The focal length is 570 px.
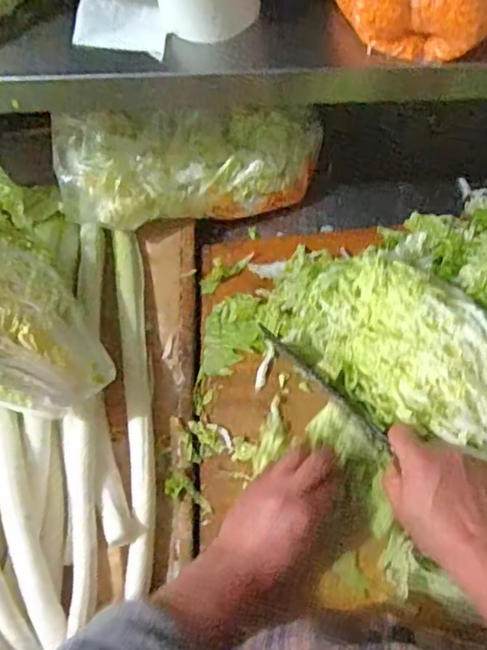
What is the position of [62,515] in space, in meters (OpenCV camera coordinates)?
(-0.176, 0.191, 0.594)

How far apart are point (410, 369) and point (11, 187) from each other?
19.13 inches

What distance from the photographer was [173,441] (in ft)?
2.073

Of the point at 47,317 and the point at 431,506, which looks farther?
the point at 47,317

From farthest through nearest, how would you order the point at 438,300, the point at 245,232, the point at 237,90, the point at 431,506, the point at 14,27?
1. the point at 245,232
2. the point at 237,90
3. the point at 14,27
4. the point at 438,300
5. the point at 431,506

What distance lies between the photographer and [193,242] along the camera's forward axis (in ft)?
2.425

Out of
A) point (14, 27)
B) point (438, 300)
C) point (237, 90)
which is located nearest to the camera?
point (438, 300)

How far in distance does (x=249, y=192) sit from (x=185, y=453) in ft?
1.092

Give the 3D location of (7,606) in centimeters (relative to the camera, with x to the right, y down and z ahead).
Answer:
(-20.8, 25.4, 54.3)

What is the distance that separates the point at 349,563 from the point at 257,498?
130 mm

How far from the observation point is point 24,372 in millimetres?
547

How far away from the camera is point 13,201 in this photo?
0.694 m

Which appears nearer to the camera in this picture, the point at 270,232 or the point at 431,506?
the point at 431,506

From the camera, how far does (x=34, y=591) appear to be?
0.552 meters

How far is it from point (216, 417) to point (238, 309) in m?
0.132

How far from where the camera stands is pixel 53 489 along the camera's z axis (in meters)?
0.602

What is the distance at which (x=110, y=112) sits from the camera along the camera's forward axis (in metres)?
0.697

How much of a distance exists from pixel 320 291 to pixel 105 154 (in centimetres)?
28.6

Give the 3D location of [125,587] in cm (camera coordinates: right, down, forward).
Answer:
(-10.8, 25.0, 55.5)

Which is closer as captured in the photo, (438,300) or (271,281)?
(438,300)

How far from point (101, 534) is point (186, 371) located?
7.52 inches

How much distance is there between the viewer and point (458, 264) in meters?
0.603

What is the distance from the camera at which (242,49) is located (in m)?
0.619
